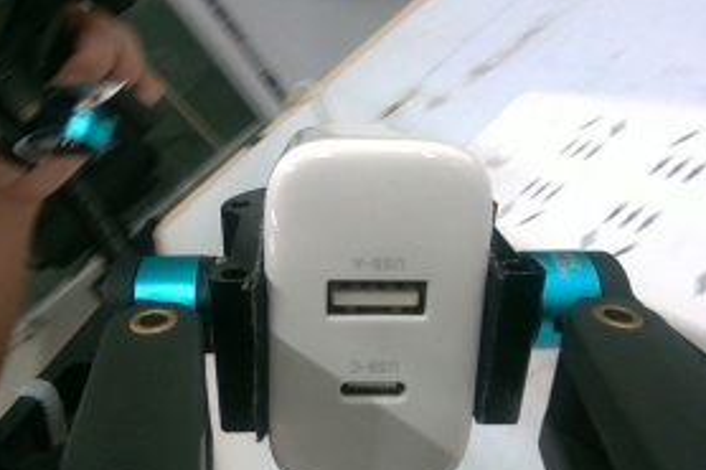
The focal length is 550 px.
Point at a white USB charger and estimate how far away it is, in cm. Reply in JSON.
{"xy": [374, 313], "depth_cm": 8.9}
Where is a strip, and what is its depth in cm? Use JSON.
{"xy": [689, 171], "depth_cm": 19.2}
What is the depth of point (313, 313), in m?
0.09
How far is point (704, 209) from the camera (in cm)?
17.9
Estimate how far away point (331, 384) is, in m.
0.09
